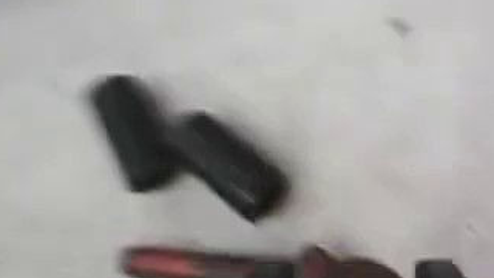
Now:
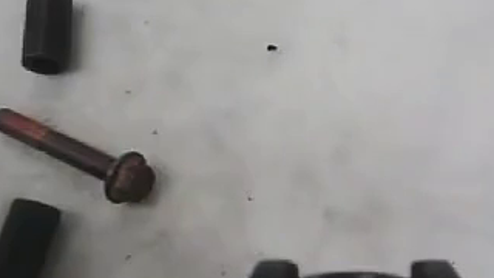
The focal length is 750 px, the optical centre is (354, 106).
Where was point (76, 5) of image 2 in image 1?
[147, 87]
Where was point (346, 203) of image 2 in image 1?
out of view
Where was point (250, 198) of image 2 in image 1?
[478, 240]
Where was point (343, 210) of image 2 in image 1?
out of view
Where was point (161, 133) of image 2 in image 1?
[325, 201]
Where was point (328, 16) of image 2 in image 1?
out of view
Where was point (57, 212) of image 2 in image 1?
out of view
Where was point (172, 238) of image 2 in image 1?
out of view
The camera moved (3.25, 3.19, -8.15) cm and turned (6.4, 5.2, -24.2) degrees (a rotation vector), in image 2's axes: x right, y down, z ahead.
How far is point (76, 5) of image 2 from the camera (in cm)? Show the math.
In image 1: (147, 87)
Lens distortion: small
Without the rotation = (147, 87) rotated by (-6.4, -5.2, 24.2) degrees = (84, 69)
Disparity in y = 69 - 5 = 64 px
Pixels from centre = 69 - 106 = -37 px
Depth = (focal length * move down - pixels from centre * move ahead) / disparity = (750 * 3.19 - (-37) * (-8.15)) / 64 = (2392.5 - 301.55) / 64 = 2090.95 / 64 = 32.7 cm
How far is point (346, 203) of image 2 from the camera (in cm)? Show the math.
In image 1: out of view, so can't triangulate
Depth by eye ~ 28.2 cm
